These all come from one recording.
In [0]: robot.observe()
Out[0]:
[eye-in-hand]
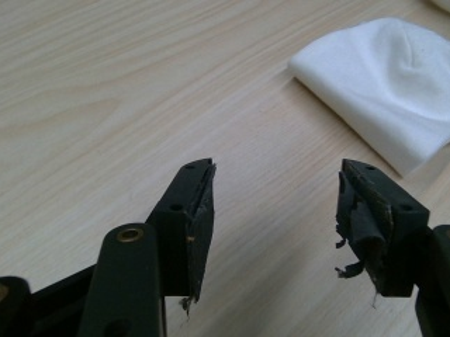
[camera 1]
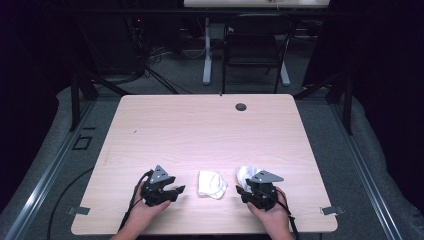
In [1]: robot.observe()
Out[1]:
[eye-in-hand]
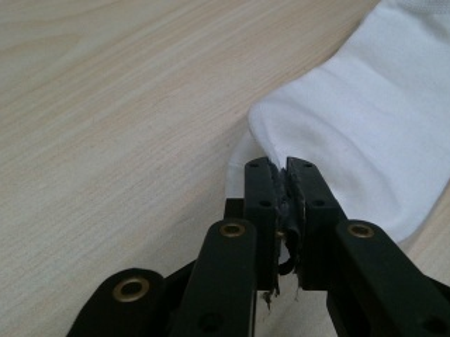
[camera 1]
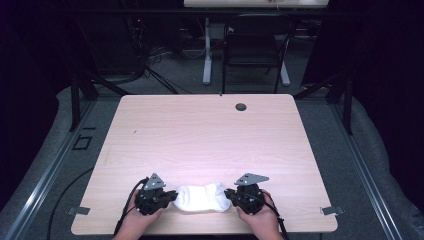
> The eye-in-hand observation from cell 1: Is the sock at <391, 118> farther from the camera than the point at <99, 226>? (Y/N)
Y
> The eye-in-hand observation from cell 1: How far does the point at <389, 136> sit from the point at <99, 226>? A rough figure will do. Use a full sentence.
Taking depth into account, the point at <99, 226> and the point at <389, 136> are 0.14 m apart.
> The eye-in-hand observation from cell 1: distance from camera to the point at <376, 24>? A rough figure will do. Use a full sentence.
As far as I can tell, the point at <376, 24> is 0.17 m from the camera.
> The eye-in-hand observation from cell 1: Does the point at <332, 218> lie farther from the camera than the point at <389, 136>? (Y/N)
N
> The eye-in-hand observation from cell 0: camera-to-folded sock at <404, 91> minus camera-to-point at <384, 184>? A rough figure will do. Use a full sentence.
Depth-wise, the folded sock at <404, 91> exceeds the point at <384, 184> by 0.06 m.
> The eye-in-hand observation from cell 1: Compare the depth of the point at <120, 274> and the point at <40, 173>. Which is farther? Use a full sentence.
For the point at <120, 274> versus the point at <40, 173>, the deeper object is the point at <40, 173>.
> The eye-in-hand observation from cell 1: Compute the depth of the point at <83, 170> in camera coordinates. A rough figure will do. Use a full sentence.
The point at <83, 170> sits 0.13 m from the camera.
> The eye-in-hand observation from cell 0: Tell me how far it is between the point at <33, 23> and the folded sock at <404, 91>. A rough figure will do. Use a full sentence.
The estimated distance from the folded sock at <404, 91> to the point at <33, 23> is 0.21 m.
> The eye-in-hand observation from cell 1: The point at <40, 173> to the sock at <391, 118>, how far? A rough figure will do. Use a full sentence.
The real-world distance between the point at <40, 173> and the sock at <391, 118> is approximately 0.17 m.
